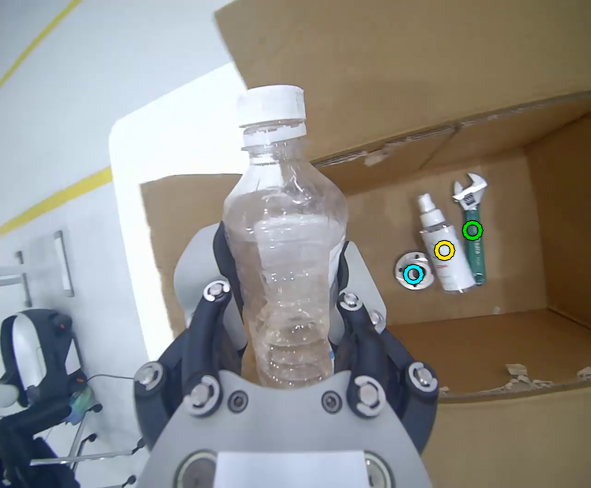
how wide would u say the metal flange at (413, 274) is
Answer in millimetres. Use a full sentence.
A gripper closing on the metal flange at (413, 274) needs an opening of about 48 millimetres.

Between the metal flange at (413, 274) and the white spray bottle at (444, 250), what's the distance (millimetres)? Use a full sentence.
The distance from the metal flange at (413, 274) to the white spray bottle at (444, 250) is 52 millimetres.

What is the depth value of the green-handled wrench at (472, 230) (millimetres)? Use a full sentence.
The image puts the green-handled wrench at (472, 230) at a depth of 290 millimetres.

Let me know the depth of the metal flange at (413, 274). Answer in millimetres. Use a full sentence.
Seen from the camera, the metal flange at (413, 274) lies at a depth of 312 millimetres.

